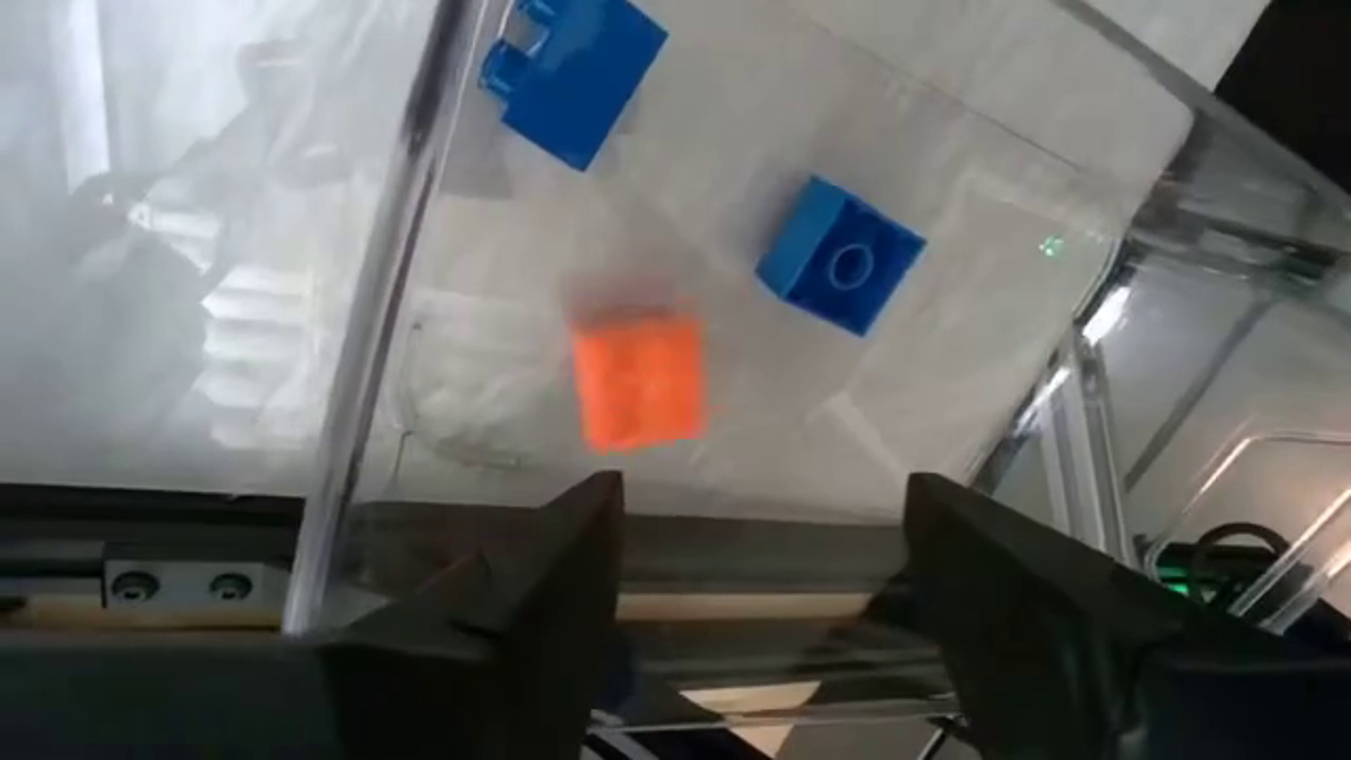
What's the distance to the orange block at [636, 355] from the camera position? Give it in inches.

The depth is 8.0 inches.

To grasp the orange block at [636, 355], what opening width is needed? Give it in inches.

Maybe 1.5 inches.

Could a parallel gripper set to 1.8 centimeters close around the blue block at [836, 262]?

No.

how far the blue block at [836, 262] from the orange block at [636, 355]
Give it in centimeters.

I'd say 6.3 centimeters.

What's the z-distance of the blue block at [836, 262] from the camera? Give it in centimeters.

Roughly 19.0 centimeters from the viewpoint.

